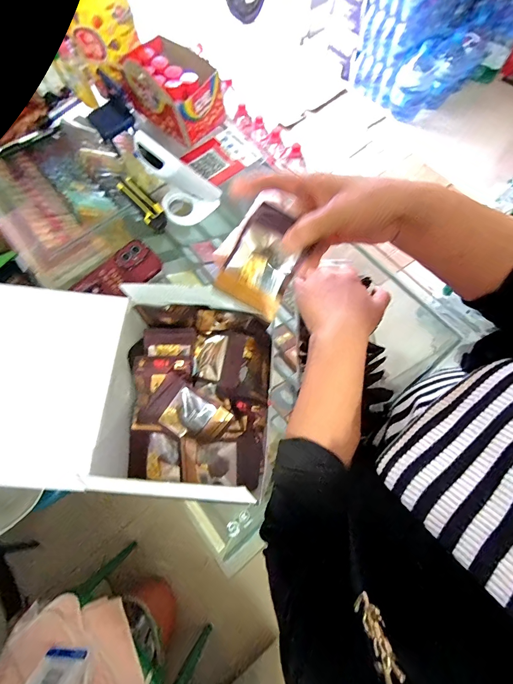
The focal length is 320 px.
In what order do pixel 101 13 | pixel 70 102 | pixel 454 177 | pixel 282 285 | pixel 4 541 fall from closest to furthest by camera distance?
pixel 282 285, pixel 101 13, pixel 70 102, pixel 4 541, pixel 454 177

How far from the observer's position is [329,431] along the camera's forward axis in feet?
1.040

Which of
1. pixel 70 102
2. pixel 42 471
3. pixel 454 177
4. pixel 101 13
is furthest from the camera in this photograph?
pixel 454 177

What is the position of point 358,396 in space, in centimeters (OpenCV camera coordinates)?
(10.7, 5.7, 33.5)

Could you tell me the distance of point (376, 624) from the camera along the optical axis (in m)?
0.175

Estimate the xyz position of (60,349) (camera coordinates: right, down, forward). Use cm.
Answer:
(-25.7, 0.9, 42.0)

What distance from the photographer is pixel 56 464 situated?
37.1 cm

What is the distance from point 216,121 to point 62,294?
1.654 ft

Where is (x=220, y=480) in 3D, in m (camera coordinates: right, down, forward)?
(-0.050, 0.194, 0.449)

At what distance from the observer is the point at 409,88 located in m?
2.091

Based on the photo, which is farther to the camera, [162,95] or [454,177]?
[454,177]

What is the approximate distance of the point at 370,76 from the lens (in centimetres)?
210.1

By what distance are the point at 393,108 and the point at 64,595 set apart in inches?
115.82

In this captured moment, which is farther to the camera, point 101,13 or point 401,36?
point 401,36

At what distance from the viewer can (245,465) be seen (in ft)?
1.461

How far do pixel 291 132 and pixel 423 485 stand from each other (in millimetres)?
2289

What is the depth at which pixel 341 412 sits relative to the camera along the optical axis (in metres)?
0.326

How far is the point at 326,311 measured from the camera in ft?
1.226

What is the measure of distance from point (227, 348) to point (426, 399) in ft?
0.880

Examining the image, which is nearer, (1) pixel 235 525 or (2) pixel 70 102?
(1) pixel 235 525

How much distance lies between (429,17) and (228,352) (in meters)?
2.634

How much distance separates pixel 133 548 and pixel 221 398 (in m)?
1.123

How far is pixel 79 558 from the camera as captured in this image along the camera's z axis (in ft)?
3.963
